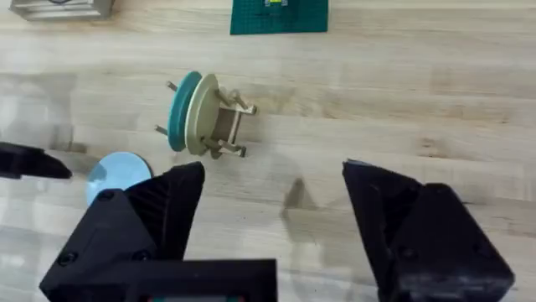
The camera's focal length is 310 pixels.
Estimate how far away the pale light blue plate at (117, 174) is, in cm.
53.3
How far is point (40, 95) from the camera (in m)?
0.567
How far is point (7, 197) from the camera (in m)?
0.537
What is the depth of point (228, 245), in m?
0.452
